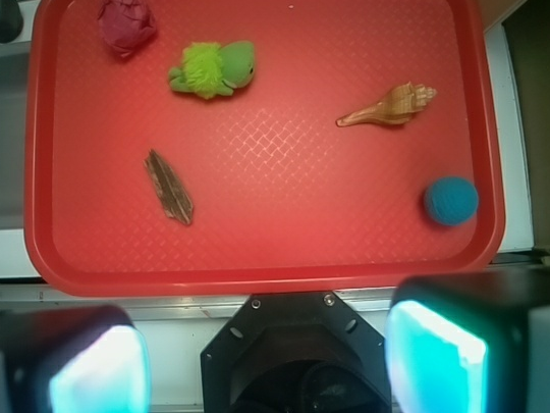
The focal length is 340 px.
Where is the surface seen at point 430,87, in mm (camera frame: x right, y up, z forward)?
(134, 103, 285)

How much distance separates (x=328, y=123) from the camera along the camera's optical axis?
0.952 ft

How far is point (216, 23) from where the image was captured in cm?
29.2

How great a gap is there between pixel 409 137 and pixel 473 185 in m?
0.070

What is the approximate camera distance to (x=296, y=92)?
0.954 feet

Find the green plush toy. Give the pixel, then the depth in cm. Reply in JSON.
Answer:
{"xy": [213, 68], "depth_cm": 25.7}

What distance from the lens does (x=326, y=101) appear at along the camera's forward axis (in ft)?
0.955

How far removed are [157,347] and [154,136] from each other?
179 mm

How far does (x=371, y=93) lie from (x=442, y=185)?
0.099 meters

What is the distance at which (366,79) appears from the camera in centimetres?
29.4

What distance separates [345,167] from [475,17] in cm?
18.5

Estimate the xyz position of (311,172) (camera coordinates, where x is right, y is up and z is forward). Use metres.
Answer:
(0.031, 0.029, 0.287)

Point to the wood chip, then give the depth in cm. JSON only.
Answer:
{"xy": [169, 188], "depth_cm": 27.6}

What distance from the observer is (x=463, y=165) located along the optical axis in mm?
292

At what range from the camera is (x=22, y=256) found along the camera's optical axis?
27.8 cm

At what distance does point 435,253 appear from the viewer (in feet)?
0.937
